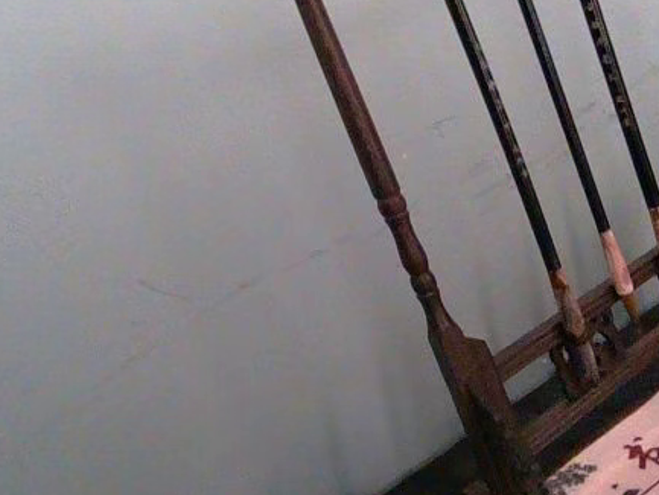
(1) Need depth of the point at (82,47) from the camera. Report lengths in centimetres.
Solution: Approx. 32.0 centimetres.
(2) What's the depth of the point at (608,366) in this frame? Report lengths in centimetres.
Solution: Approx. 27.3 centimetres.
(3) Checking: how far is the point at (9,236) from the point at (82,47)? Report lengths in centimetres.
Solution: Approx. 10.6 centimetres.
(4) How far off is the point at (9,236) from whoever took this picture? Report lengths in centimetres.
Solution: Approx. 32.7 centimetres.
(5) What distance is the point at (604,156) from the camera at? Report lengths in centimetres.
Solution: Approx. 43.1 centimetres.
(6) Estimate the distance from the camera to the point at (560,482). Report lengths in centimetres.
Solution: Approx. 26.7 centimetres.
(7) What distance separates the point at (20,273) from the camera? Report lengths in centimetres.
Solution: Approx. 33.2 centimetres.
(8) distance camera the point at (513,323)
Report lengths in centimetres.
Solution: Approx. 43.5 centimetres.
